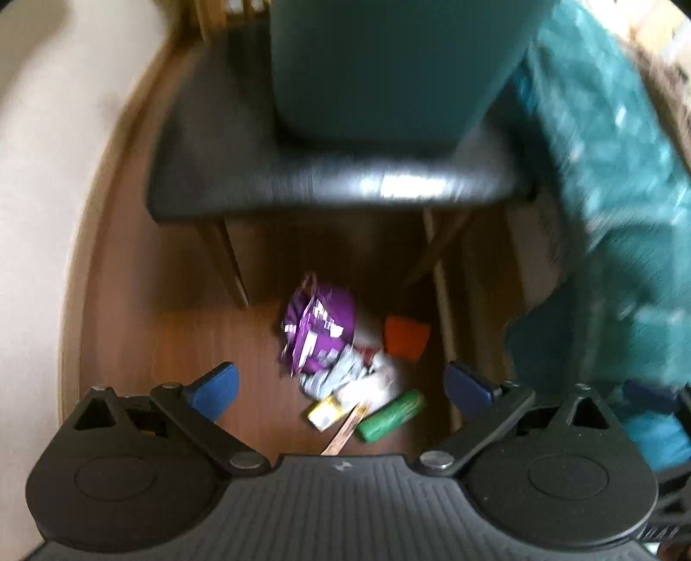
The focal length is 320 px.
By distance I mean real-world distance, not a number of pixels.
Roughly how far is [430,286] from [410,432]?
1.114 ft

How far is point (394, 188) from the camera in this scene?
0.272 meters

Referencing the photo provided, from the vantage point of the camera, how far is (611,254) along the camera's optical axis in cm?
22.9

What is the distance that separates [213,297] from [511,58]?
0.677m

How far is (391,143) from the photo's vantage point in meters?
0.260

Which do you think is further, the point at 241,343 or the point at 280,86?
the point at 241,343

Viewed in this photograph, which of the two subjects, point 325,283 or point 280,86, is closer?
point 280,86

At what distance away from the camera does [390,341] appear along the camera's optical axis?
693mm

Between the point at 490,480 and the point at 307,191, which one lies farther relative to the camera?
the point at 307,191

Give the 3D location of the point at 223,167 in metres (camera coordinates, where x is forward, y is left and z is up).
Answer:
(0.250, 0.102, 0.103)

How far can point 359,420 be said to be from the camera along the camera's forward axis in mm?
627

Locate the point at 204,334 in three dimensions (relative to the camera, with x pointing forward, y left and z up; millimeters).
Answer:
(645, 297, -100)

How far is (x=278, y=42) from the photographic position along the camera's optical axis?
0.171 meters

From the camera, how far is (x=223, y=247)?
391mm

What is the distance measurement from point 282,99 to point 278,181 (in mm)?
69

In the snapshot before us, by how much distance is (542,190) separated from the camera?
31.0cm

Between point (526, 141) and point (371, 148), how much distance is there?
0.691 ft

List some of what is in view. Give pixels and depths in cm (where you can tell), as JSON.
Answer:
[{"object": "purple wrapper", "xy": [319, 328], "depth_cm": 63.5}, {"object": "teal checked blanket", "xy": [626, 216]}, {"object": "yellow packet", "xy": [326, 414], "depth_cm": 62.1}, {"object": "black chair seat", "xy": [259, 181], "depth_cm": 25.2}, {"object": "pale wall", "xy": [43, 173]}, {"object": "green tube", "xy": [391, 417], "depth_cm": 62.4}]
